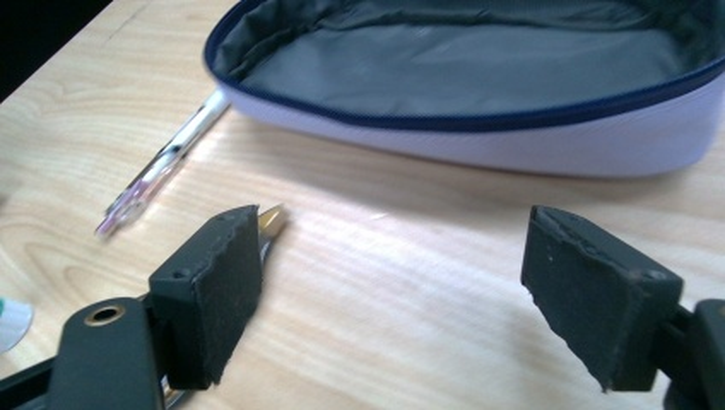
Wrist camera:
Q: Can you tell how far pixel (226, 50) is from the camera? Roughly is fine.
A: 19cm
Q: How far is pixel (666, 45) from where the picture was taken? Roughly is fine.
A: 15cm
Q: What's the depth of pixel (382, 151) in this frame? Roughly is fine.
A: 18cm
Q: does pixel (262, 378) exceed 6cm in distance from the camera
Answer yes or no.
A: Yes
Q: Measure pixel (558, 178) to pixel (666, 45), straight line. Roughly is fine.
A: 7cm
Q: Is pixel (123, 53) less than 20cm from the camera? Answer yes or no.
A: No
